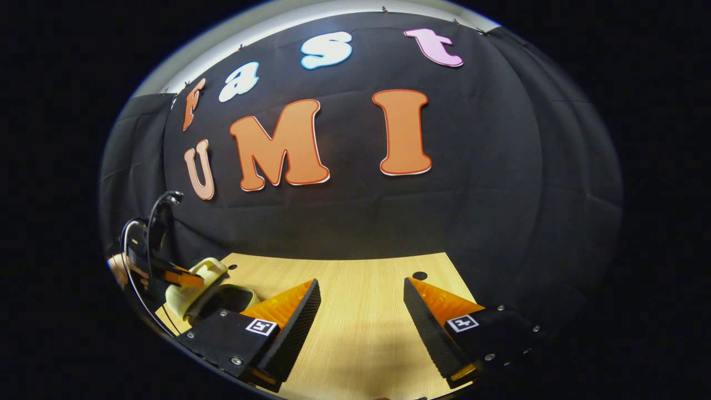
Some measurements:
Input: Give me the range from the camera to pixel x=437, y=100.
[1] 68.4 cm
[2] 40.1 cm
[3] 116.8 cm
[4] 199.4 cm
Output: 2
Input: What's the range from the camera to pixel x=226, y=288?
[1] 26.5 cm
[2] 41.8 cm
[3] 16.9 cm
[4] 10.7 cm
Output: 2
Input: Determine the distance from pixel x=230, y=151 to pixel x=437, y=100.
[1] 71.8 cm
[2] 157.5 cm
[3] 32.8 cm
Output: 1
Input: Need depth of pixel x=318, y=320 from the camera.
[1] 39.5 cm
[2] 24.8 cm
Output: 1
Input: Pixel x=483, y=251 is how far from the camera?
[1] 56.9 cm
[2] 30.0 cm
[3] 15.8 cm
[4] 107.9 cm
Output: 1
